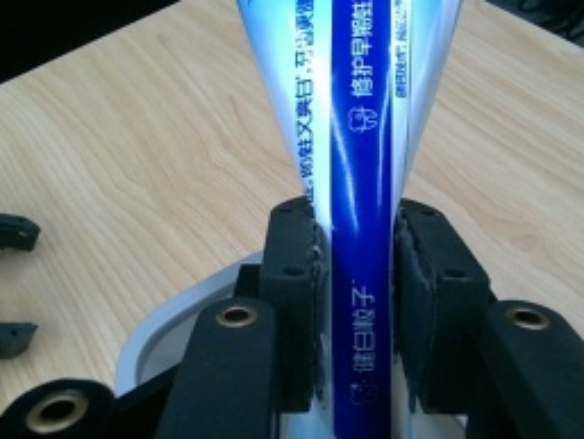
Q1. Report the depth value at the surface at column 471, row 399. Reply in plain English.
A1. The surface at column 471, row 399 is at a depth of 7.7 centimetres.

Q2. Report the depth value at the surface at column 1, row 340. Reply in plain English.
A2. The surface at column 1, row 340 is at a depth of 24.4 centimetres.

Q3. Report the depth value at the surface at column 148, row 139. Reply in plain English.
A3. The surface at column 148, row 139 is at a depth of 35.6 centimetres.

Q4. Report the depth value at the surface at column 230, row 226. Reply in plain English.
A4. The surface at column 230, row 226 is at a depth of 30.4 centimetres.

Q5. Report the depth value at the surface at column 582, row 244. Reply in plain English.
A5. The surface at column 582, row 244 is at a depth of 27.1 centimetres.

